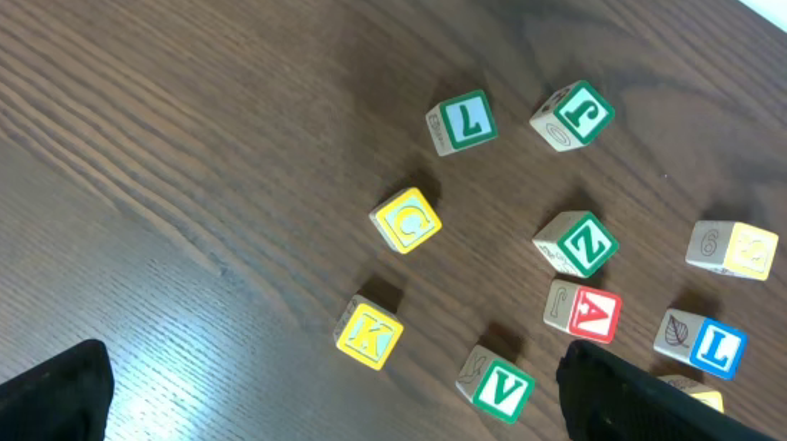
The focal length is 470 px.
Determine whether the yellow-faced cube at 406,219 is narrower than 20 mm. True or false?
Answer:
false
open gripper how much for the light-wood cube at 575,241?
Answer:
39 mm
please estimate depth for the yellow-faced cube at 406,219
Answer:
275 mm
